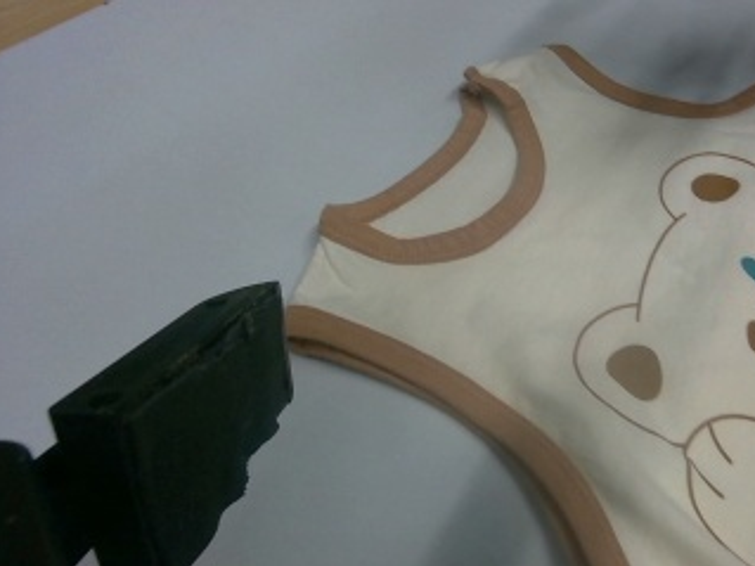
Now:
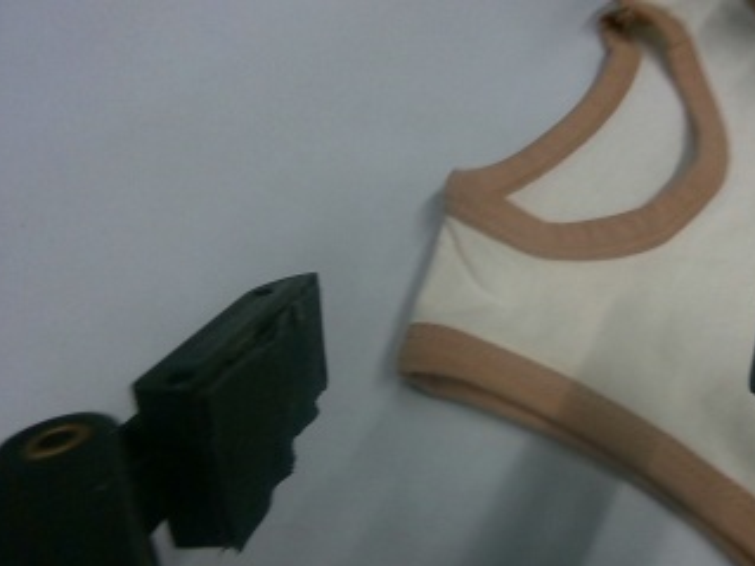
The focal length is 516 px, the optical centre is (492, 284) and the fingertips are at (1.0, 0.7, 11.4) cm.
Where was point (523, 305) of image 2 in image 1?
[372, 294]
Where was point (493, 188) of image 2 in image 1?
[359, 216]
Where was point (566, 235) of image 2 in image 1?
[410, 247]
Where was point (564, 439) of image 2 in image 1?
[392, 381]
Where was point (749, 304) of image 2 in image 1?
[541, 289]
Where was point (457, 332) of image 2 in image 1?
[322, 312]
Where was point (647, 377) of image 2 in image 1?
[457, 340]
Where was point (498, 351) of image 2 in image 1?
[347, 323]
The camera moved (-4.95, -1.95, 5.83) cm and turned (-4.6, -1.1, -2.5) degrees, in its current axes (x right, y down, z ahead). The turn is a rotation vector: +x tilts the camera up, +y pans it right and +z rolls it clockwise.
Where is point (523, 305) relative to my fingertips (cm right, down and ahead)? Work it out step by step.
Match in image 1: (372, 294)
Lens distortion: small
Without the rotation = (372, 294) rotated by (4.6, 1.1, 2.5) degrees = (383, 248)
Shift in x = 383 − 523 = -140 px
Pixels from centre = 383 − 492 = -109 px
Depth = (focal length × move right − pixels from centre × move ahead) / shift = (516 × (-4.95) − (-109) × 5.83) / (-140) = (-2554.2 − (-635.47)) / (-140) = -1918.73 / (-140) = 13.7 cm
Right of the camera = (x − centre x) × depth / focal length = (523 − 492) × 13.7 / 516 = 0.8 cm
Down from the camera = (y − centre y) × depth / focal length = (305 − 284) × 13.7 / 516 = 0.6 cm
From the fingertips = (right, down, depth) − fingertips = (0.8, 0.6, 13.7) − (1.0, 0.7, 11.4) = (-0.2, -0.1, 2.3) cm
Between the fingers? no
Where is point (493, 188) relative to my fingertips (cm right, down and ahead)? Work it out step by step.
Match in image 1: (359, 216)
Lens distortion: small
Without the rotation = (359, 216) rotated by (4.6, 1.1, 2.5) degrees = (372, 168)
Shift in x = 372 − 493 = -121 px
Pixels from centre = 372 − 492 = -120 px
Depth = (focal length × move right − pixels from centre × move ahead) / shift = (516 × (-4.95) − (-120) × 5.83) / (-121) = (-2554.2 − (-699.6)) / (-121) = -1854.6 / (-121) = 15.3 cm
Right of the camera = (x − centre x) × depth / focal length = (493 − 492) × 15.3 / 516 = 0.0 cm
Down from the camera = (y − centre y) × depth / focal length = (188 − 284) × 15.3 / 516 = -2.8 cm
From the fingertips = (right, down, depth) − fingertips = (0.0, -2.8, 15.3) − (1.0, 0.7, 11.4) = (-1.0, -3.5, 3.9) cm
Between the fingers? no
